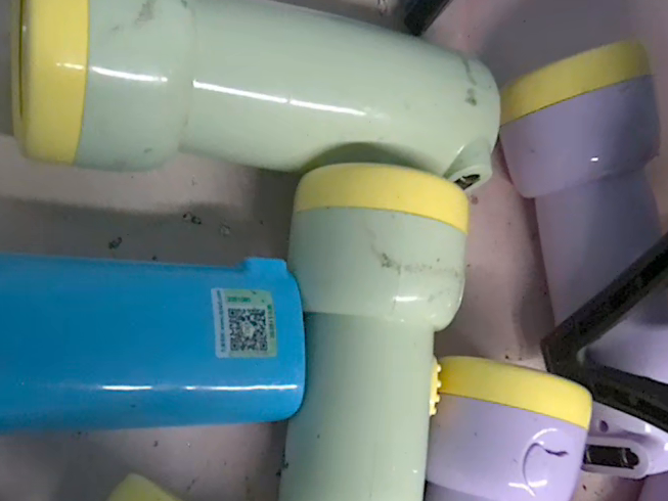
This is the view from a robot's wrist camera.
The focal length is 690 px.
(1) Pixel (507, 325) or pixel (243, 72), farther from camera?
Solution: pixel (507, 325)
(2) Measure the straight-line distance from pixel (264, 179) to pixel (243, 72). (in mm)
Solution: 42
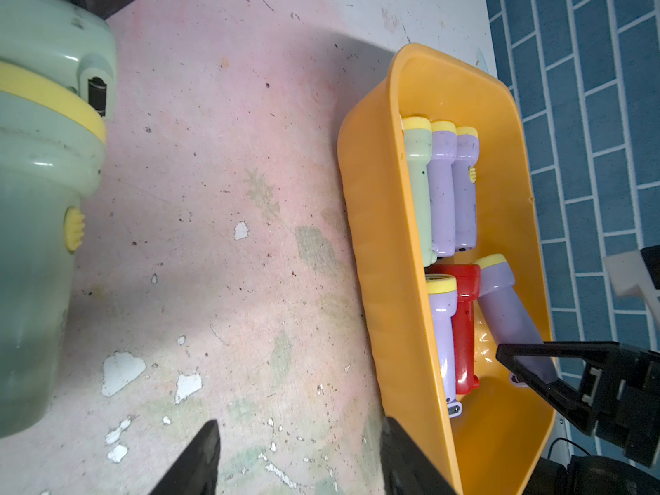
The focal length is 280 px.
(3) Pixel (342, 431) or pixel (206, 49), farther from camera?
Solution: pixel (342, 431)
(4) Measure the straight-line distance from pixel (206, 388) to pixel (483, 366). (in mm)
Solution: 365
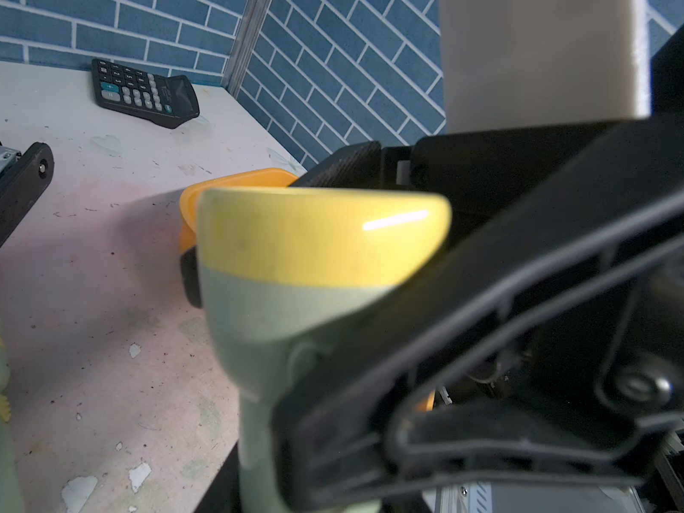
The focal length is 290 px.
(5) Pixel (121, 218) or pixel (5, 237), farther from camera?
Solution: pixel (121, 218)
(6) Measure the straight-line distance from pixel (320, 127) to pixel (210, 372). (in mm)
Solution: 602
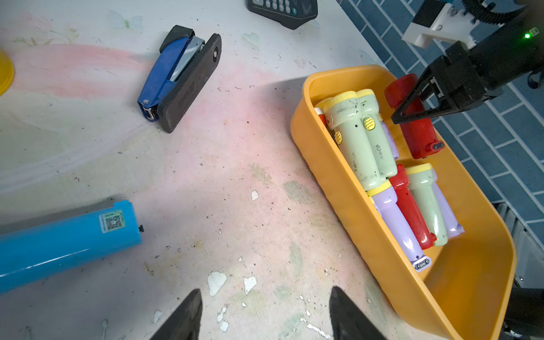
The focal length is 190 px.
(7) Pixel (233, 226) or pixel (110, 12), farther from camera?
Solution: pixel (110, 12)
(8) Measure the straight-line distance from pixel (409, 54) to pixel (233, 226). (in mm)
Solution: 653
